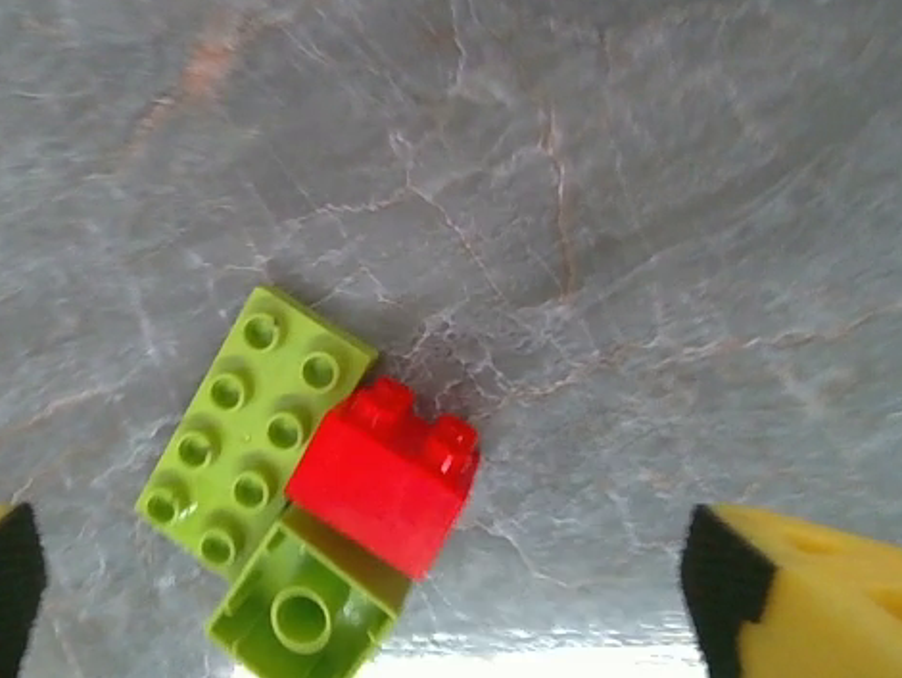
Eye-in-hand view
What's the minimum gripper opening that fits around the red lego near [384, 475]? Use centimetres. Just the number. 3.1
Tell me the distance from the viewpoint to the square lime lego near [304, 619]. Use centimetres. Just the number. 16.1
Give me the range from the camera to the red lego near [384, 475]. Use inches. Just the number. 5.6
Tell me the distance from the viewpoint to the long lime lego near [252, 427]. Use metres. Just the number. 0.172
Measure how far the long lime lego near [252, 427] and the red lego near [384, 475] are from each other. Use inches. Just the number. 1.6
